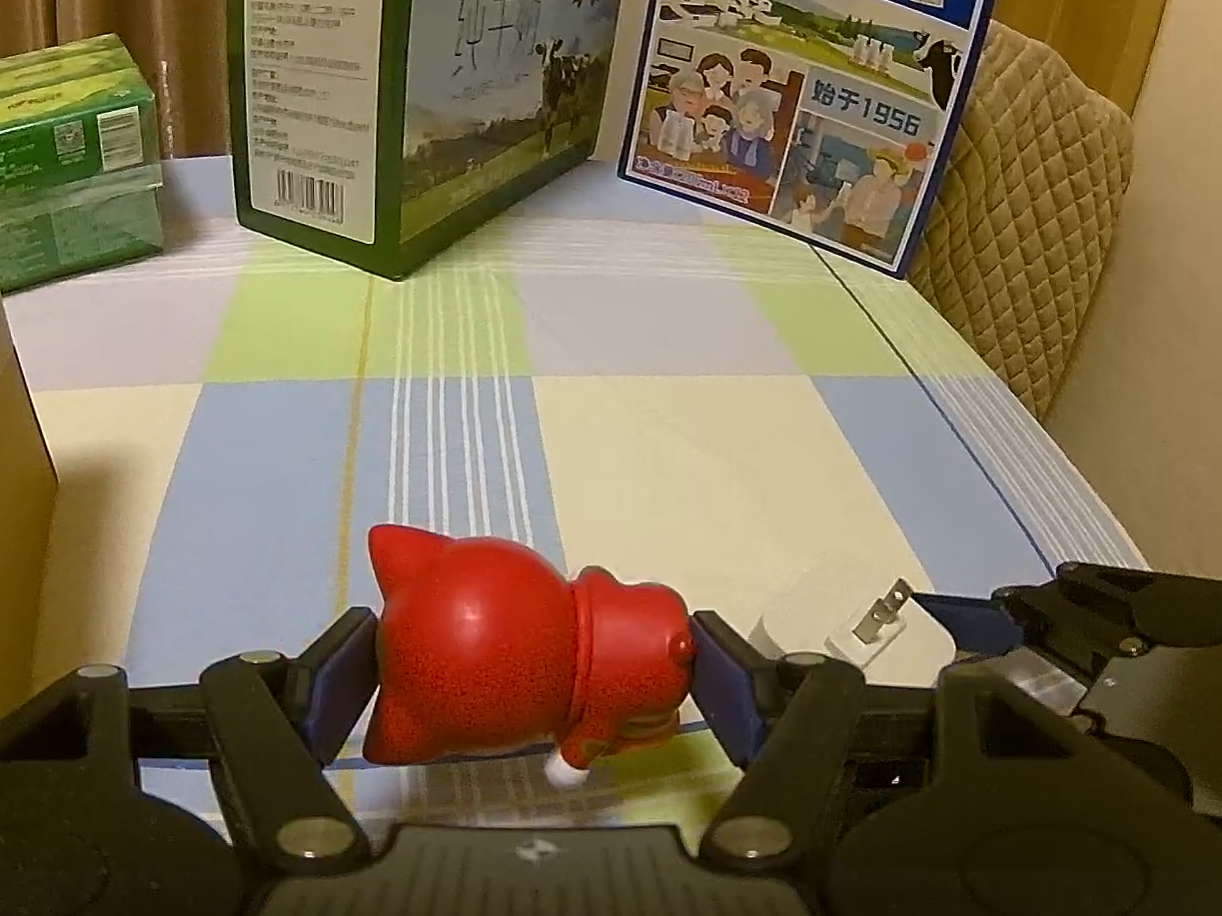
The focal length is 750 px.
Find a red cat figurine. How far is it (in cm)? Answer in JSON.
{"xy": [496, 652], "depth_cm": 12.7}
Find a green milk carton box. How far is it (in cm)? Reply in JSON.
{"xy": [418, 43], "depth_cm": 30.7}
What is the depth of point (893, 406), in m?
0.358
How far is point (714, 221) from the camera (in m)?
0.503
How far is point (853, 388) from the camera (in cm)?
36.5
